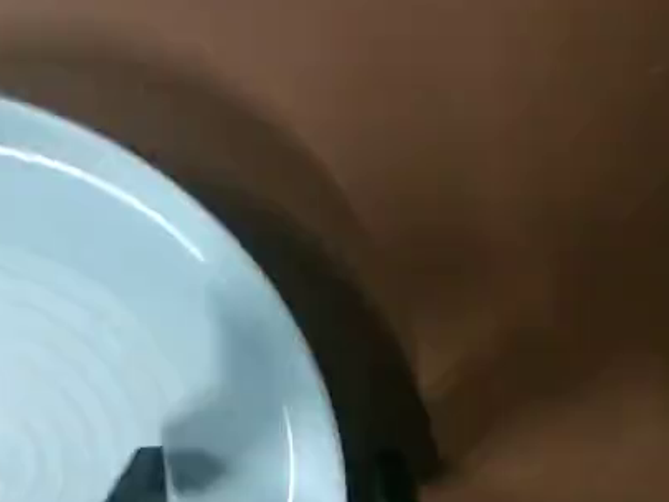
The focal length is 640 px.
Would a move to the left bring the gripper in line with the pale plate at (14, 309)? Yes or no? Yes
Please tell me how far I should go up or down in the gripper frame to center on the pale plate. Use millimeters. up by 40
